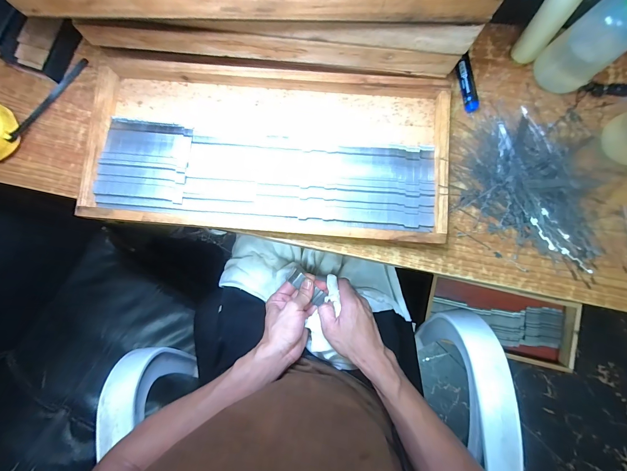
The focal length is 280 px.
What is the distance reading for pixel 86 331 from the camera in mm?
680

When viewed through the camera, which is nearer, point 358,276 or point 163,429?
point 163,429

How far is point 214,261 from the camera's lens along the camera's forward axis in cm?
73.5

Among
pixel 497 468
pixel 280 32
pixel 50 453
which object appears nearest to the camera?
pixel 280 32

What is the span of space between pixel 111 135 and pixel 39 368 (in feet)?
2.234

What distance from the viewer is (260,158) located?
34.1 centimetres

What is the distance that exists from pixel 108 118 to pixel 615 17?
0.567 metres

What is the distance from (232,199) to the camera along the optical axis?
0.337 meters

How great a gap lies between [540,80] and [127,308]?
90.2cm

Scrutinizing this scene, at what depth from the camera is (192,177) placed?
34.2 cm

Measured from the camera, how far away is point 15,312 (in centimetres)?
74.5

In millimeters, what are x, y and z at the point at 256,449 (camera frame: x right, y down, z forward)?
(-62, 236, 306)

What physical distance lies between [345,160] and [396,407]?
332 millimetres

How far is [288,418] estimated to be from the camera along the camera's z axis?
350 millimetres

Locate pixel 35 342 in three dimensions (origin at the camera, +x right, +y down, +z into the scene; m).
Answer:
(-0.682, 0.261, 0.681)

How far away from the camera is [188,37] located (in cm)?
31.0

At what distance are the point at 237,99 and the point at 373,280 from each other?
370 millimetres

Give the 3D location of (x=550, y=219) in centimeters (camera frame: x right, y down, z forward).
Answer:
(28.7, -1.9, 33.6)

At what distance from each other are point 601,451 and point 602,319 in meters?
0.467

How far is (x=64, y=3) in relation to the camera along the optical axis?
24.6cm

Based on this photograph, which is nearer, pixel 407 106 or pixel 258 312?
pixel 407 106

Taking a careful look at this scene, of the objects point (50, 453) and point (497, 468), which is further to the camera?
point (50, 453)

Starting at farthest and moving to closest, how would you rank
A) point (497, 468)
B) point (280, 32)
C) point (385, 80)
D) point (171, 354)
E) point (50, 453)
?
point (50, 453) → point (171, 354) → point (497, 468) → point (385, 80) → point (280, 32)
